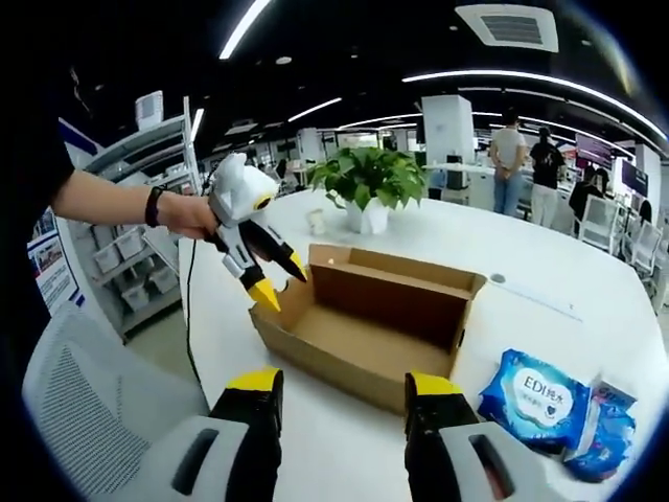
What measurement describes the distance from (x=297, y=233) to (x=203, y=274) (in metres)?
0.39

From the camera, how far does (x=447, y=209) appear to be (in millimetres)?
918

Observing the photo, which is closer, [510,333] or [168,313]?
[510,333]

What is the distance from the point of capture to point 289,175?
504.6cm

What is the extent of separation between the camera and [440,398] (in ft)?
0.23

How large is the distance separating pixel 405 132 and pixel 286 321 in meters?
6.39

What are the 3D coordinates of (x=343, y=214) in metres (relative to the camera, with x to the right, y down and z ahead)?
(-0.001, -0.247, 0.984)

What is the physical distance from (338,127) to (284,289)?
658.8 cm

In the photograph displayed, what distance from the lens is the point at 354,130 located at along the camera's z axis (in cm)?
547.9

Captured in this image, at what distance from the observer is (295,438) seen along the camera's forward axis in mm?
214

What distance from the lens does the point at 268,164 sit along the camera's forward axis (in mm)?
5545

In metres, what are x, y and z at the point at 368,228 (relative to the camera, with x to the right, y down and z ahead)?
(0.085, -0.139, 0.742)

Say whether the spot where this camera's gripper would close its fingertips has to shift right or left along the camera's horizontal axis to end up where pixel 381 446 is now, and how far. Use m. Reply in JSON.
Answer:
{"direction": "right", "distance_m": 0.033}

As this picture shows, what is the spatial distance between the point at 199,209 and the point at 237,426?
0.28 m

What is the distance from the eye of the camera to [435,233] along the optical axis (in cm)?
69.3

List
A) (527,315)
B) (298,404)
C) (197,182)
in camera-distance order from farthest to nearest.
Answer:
(197,182), (527,315), (298,404)

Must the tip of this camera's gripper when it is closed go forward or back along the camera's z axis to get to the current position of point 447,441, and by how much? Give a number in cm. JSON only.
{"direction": "back", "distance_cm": 8.3}

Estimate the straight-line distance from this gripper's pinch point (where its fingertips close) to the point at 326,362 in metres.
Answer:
0.14

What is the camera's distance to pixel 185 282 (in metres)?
0.62

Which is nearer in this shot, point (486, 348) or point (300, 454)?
point (300, 454)

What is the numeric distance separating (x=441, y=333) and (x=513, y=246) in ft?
1.62

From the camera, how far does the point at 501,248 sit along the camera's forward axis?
0.56 meters

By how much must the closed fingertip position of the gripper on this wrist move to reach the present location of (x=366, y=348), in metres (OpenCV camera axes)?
(0.025, 0.070, 0.205)

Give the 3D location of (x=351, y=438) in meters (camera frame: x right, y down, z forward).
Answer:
(0.010, 0.204, 0.211)

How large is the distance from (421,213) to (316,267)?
0.67 m

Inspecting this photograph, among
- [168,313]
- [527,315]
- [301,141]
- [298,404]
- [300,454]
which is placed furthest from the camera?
[301,141]
